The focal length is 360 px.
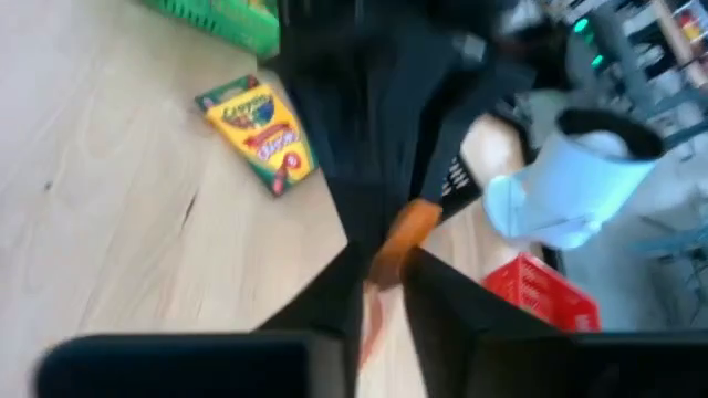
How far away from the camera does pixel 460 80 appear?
11.0 centimetres

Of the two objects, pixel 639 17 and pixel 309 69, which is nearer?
pixel 309 69

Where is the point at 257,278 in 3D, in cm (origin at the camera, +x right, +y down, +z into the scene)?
(-7.7, 6.5, 29.0)

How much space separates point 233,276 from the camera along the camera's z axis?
0.280m

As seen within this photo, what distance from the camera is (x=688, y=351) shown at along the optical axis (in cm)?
3.5

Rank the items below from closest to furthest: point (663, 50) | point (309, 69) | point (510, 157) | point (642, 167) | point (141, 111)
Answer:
point (309, 69), point (141, 111), point (642, 167), point (510, 157), point (663, 50)

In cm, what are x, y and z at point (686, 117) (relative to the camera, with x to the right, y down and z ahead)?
(277.2, -66.1, 296.4)

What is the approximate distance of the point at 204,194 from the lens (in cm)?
29.2

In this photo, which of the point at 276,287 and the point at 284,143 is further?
the point at 284,143

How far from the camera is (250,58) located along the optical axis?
371 millimetres

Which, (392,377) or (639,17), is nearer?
(392,377)

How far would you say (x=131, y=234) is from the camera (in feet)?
0.829

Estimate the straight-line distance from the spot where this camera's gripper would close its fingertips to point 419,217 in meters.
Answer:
0.016

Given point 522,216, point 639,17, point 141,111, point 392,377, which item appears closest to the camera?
point 141,111

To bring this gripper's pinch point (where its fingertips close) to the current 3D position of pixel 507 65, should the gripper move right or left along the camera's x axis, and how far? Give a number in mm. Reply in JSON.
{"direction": "right", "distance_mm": 37}

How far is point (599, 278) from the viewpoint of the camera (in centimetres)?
231.7

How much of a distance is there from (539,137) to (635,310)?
99.78 inches

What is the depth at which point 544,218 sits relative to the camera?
0.438 metres

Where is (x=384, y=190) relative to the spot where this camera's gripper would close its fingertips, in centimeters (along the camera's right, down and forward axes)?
(-0.1, -2.0, -0.3)

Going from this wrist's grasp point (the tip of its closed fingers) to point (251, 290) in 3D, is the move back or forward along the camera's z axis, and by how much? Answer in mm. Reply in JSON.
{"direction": "forward", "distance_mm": 175}

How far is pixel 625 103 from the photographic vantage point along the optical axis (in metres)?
3.067

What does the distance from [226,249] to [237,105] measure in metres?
0.132

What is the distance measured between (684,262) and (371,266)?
3.634 metres

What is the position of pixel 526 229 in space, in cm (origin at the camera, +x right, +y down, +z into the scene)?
(22.7, 4.2, 47.0)

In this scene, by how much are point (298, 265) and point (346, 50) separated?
243 millimetres

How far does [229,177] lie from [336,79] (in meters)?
0.227

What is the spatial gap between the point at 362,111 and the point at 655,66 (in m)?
3.613
